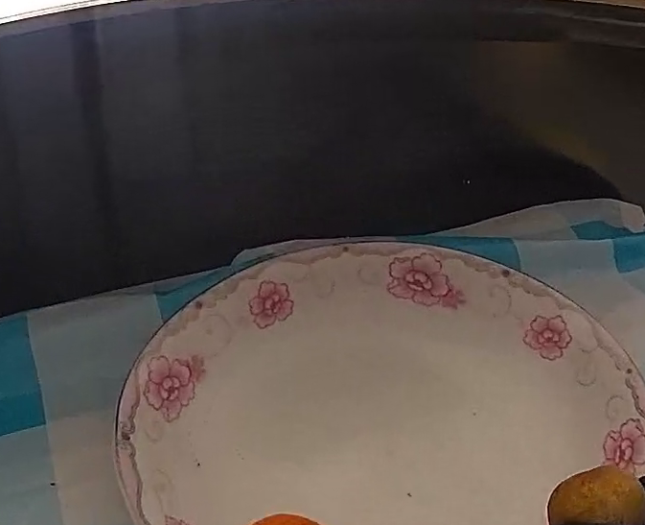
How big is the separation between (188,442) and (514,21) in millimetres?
229

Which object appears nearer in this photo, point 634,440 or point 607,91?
point 634,440

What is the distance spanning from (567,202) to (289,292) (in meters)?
0.188

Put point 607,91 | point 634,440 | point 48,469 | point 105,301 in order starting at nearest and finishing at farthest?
1. point 634,440
2. point 48,469
3. point 105,301
4. point 607,91

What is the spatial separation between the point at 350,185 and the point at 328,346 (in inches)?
3.32

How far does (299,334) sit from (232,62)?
0.368 ft

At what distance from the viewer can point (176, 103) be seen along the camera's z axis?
277 mm

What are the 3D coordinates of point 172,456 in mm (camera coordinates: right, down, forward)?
(-50, 64, 228)

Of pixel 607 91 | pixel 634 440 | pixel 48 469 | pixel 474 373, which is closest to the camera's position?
pixel 634 440

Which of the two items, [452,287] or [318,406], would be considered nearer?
[318,406]

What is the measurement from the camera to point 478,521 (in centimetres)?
22.0

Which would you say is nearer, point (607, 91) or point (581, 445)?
point (581, 445)

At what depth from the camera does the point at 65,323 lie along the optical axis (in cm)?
29.0

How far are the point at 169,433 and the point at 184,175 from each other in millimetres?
113

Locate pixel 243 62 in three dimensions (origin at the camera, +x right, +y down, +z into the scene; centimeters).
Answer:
(-3.0, -8.0, 27.7)

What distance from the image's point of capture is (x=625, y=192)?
40.7 centimetres

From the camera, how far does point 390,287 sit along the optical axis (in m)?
0.298

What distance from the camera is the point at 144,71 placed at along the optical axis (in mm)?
263

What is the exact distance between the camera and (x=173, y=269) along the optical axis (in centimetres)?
31.9

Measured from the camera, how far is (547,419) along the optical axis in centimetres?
25.1

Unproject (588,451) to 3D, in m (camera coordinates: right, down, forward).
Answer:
(0.095, 0.063, 0.234)

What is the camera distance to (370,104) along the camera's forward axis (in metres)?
0.310

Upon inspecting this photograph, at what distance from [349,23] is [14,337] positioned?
0.625 ft
